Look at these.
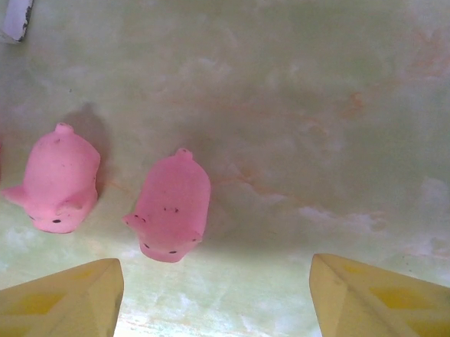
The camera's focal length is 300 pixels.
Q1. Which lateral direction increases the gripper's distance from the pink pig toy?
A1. Right.

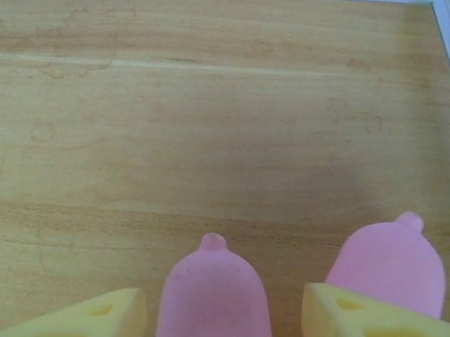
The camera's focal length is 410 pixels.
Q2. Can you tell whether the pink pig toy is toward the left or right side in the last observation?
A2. Right.

